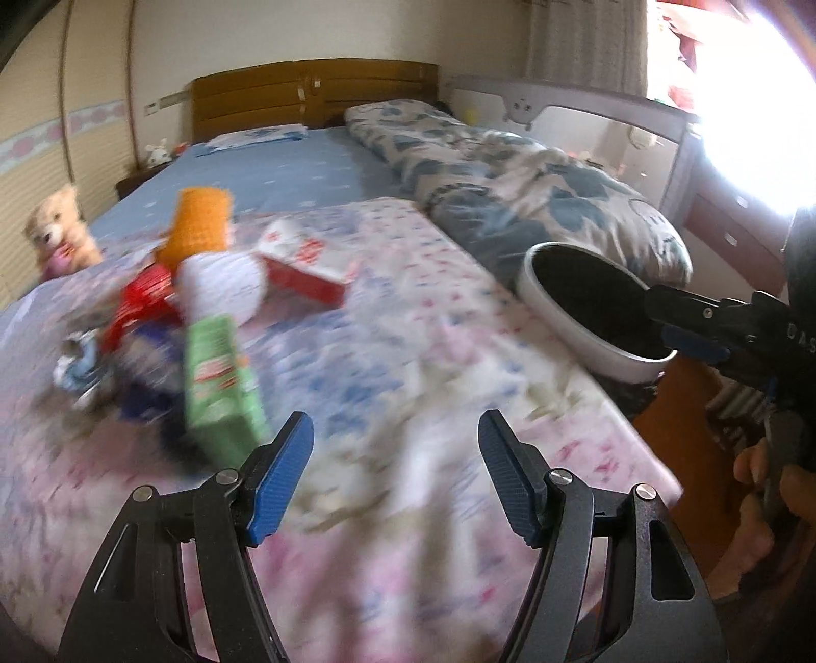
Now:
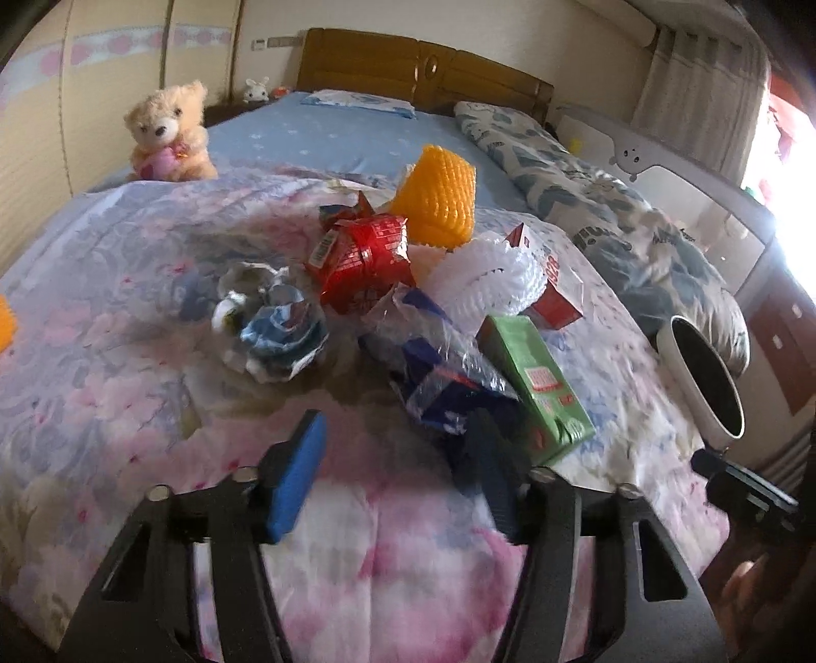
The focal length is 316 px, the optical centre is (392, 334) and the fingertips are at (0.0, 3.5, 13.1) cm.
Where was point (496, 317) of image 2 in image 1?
[199, 323]
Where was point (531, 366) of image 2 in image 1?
[207, 359]
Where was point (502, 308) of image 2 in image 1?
[210, 312]
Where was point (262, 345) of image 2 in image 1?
[75, 388]
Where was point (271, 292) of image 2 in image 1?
[81, 352]
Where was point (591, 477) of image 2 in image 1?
[336, 465]
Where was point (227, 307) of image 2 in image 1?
[61, 370]
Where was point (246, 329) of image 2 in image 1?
[68, 380]
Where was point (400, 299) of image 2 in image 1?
[131, 333]
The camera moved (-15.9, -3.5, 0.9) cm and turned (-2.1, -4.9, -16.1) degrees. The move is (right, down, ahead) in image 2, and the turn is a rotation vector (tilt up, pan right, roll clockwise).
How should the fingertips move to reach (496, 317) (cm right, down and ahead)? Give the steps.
In image 1: (199, 323)
Lens distortion: too large to triangulate
Depth by eye ~ 16.8 cm
Right of the camera ~ 5.7 cm
Down from the camera ~ -0.9 cm
Offset = (right, down, depth) - fingertips = (5.7, -0.9, 16.8) - (0.0, 3.5, 13.1) = (5.7, -4.4, 3.7) cm
Would closing now pinch that exact spot? no
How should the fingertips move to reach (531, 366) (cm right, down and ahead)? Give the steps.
In image 1: (207, 359)
Lens distortion: too large to triangulate
Depth by eye ~ 15.0 cm
Right of the camera ~ 7.1 cm
Down from the camera ~ 1.6 cm
Offset = (right, down, depth) - fingertips = (7.1, 1.6, 15.0) - (0.0, 3.5, 13.1) = (7.1, -1.9, 1.9) cm
Would closing now pinch that exact spot? no
